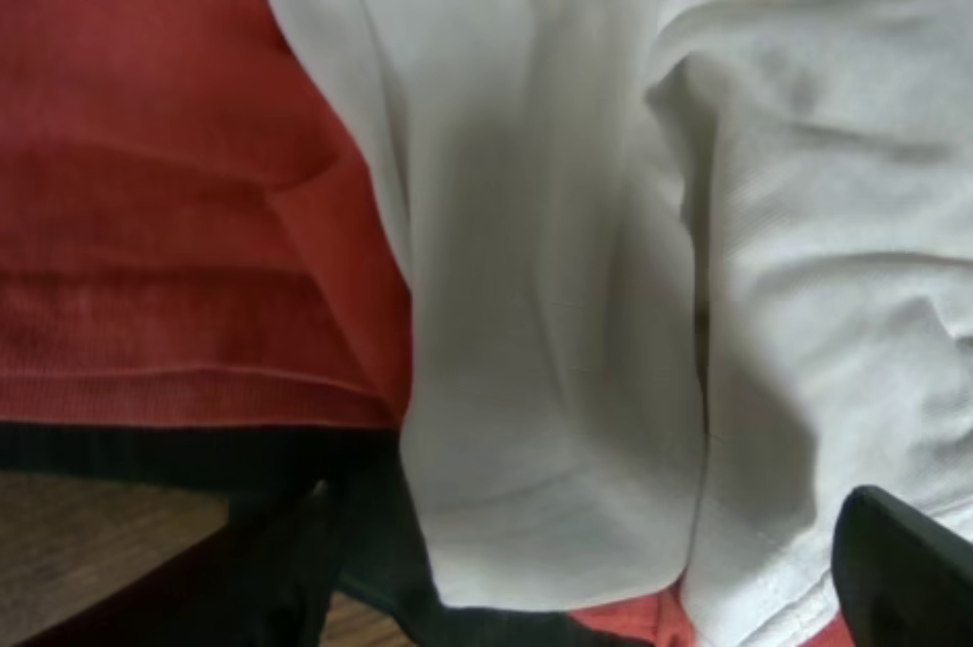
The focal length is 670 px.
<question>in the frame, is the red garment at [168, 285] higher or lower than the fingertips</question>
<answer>Higher</answer>
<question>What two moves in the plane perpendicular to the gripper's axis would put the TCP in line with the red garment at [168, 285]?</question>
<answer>61 millimetres to the left; 29 millimetres up</answer>
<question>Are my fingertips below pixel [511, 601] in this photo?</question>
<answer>Nope</answer>
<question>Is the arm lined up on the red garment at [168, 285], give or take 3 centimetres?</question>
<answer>Nope</answer>
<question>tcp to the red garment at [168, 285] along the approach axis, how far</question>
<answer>16 millimetres</answer>
